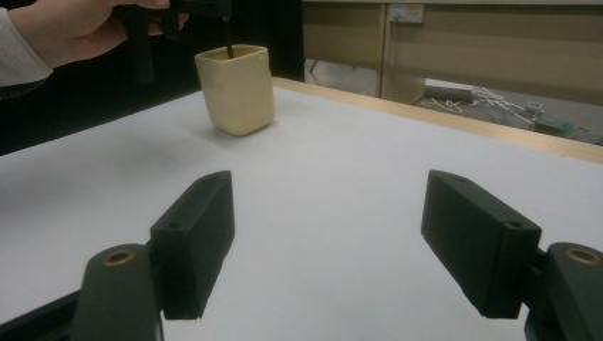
### How broad is the cup? (Unit: inches)
roughly 3.6 inches

